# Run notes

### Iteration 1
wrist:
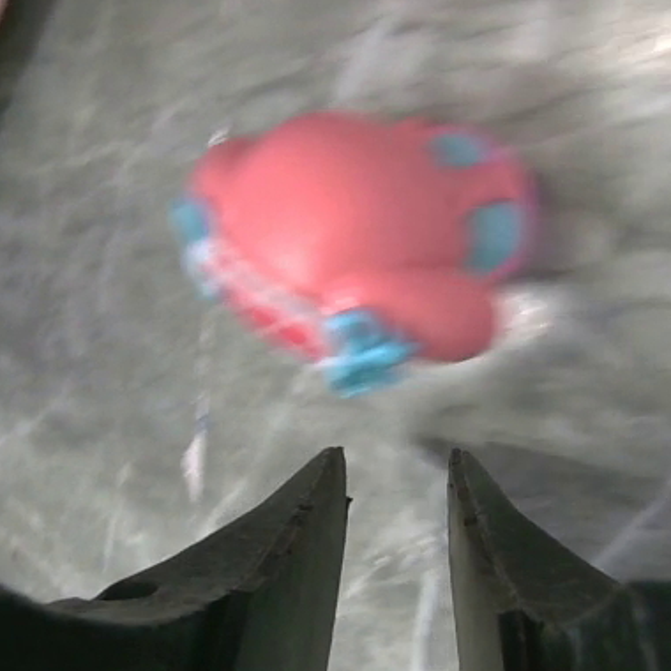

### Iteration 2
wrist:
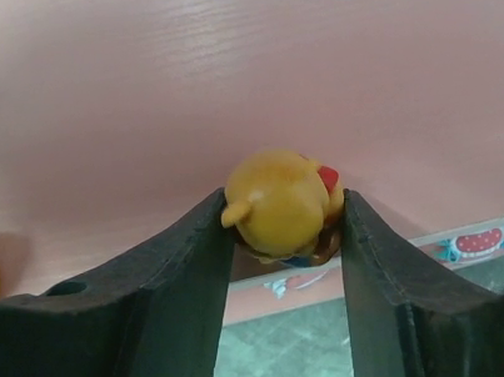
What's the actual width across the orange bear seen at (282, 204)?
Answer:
1.1 inches
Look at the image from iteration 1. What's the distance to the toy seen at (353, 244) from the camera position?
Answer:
3.9 inches
